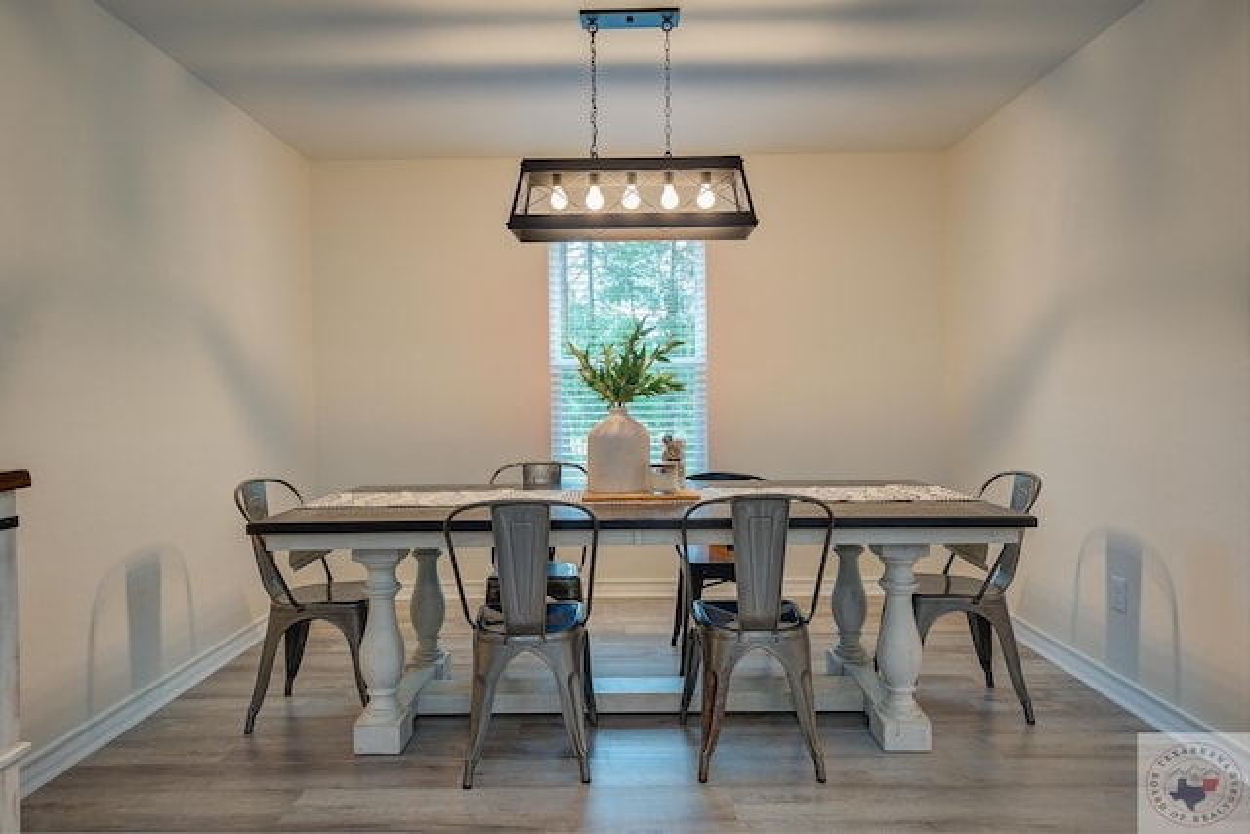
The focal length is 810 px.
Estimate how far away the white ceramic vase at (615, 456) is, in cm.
318.0
